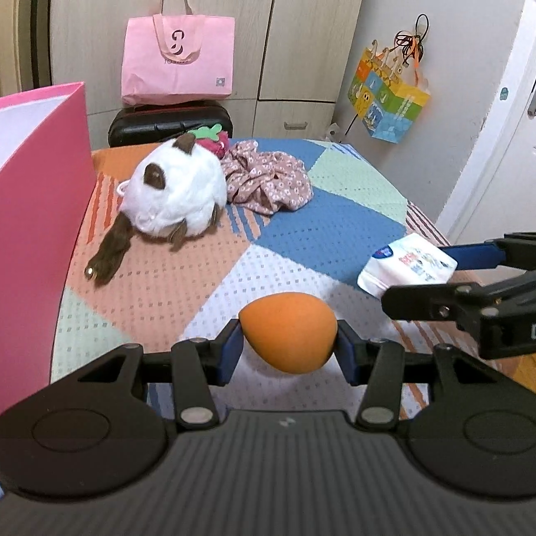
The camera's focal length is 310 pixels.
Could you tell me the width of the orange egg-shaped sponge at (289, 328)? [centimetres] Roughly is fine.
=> 4 cm.
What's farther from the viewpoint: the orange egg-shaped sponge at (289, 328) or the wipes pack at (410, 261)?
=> The wipes pack.
